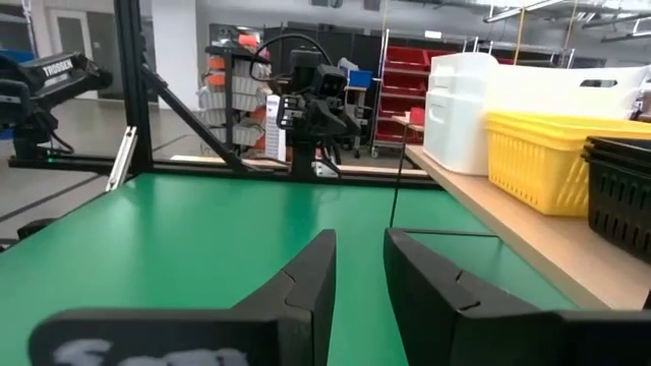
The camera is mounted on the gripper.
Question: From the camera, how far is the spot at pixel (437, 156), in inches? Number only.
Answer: 15.4

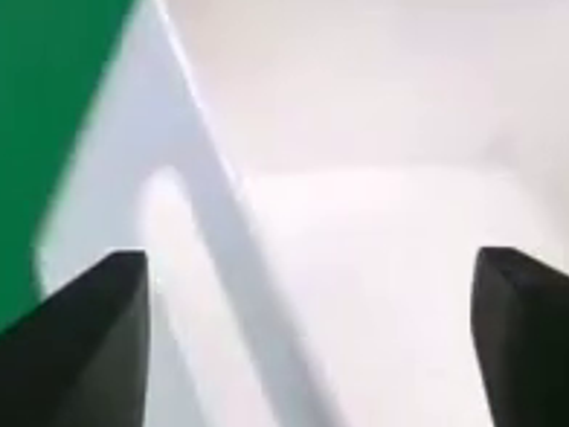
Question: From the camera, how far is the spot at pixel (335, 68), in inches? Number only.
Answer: 8.4

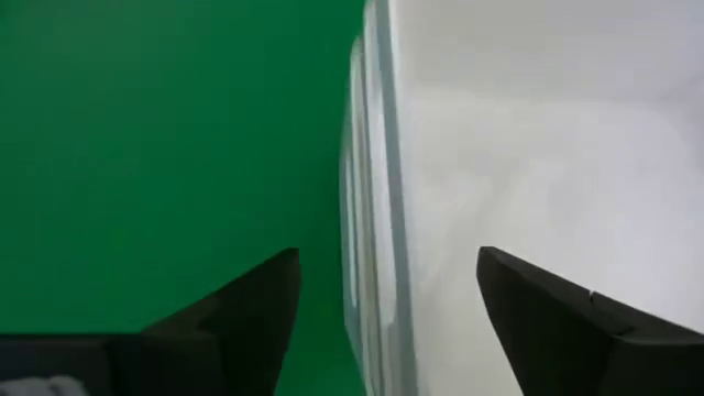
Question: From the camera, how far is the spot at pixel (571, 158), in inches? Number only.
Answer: 7.9

